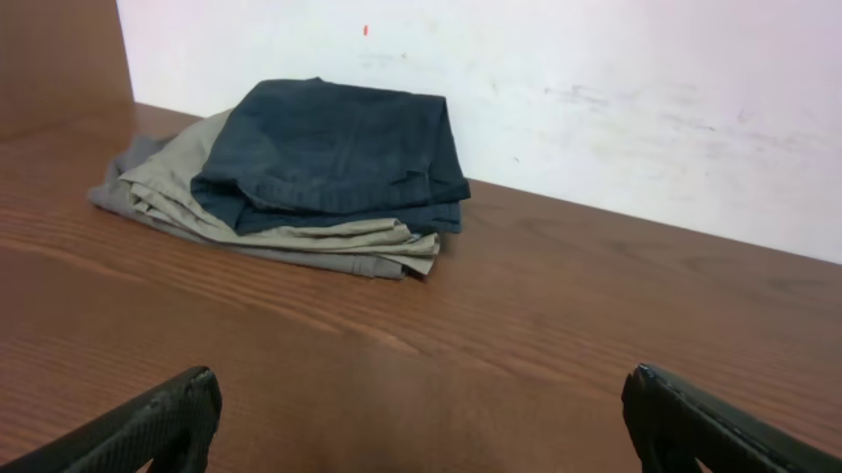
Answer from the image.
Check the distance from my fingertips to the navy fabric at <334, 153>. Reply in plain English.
Approximately 0.367 m.
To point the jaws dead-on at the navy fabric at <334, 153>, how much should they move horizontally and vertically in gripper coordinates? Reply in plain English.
Move the gripper 0.090 m left and 0.041 m down.
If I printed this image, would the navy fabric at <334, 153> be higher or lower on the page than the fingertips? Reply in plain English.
In the image, the navy fabric at <334, 153> appears higher than the fingertips.
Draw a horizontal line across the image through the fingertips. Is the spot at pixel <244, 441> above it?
No.
